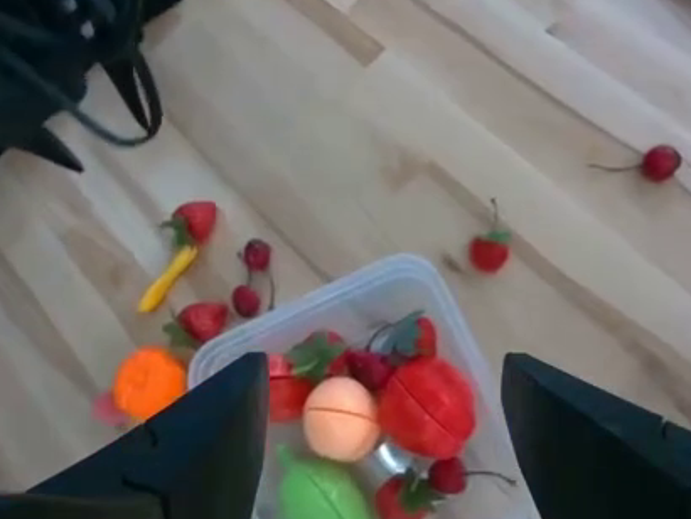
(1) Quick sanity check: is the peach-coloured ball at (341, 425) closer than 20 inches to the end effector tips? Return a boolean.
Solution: True
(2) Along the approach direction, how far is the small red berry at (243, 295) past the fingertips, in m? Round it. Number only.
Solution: 0.28
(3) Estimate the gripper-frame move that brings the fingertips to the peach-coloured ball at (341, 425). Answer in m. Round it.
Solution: left by 0.02 / down by 0.14 / forward by 0.18
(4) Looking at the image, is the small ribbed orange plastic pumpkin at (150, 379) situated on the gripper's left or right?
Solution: left
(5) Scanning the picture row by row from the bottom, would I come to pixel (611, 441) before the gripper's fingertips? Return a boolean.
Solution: True
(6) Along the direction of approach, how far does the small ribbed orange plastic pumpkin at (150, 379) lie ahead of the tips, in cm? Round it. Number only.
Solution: 24
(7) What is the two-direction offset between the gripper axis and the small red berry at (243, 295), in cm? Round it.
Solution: left by 9 / down by 9
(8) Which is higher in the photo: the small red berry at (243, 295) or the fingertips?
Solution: The small red berry at (243, 295)
